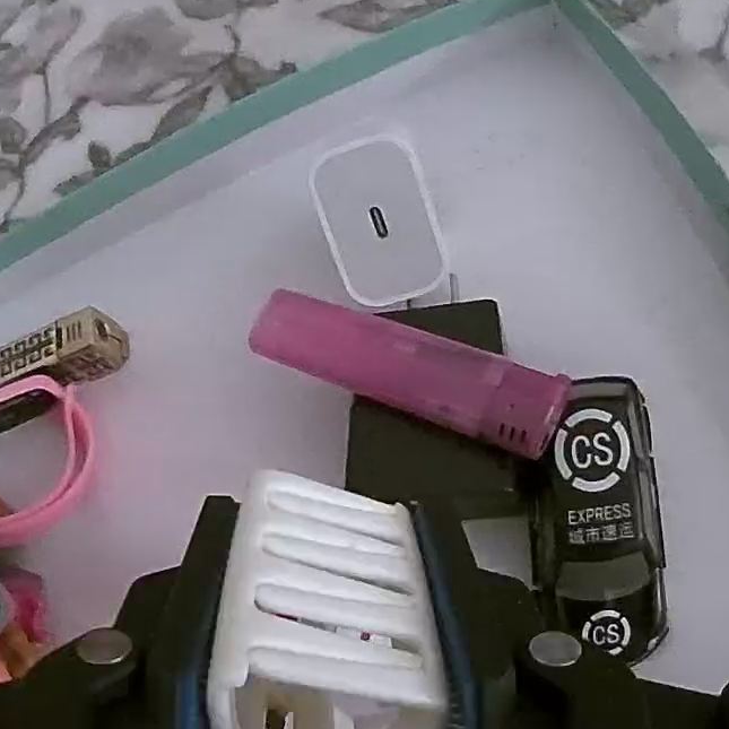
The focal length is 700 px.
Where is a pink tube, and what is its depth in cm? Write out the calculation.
Location: (404, 363)
Endpoints: (393, 409), (423, 329)
Span in pixels = sqrt((423 - 393)^2 + (409 - 329)^2) = 85 px
Physical span: about 2.0 cm
Depth = focal length * physical span / span in pixels = 700 * 2.0 / 85 = 16.5 cm
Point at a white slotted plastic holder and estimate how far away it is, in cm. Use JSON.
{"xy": [324, 612], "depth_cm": 8.8}
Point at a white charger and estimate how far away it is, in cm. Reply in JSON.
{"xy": [375, 222], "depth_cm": 17.0}
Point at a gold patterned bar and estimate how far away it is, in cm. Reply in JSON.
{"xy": [36, 363], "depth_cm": 22.4}
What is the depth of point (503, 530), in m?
0.172
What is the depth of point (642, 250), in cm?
18.6
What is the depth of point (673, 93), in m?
0.204
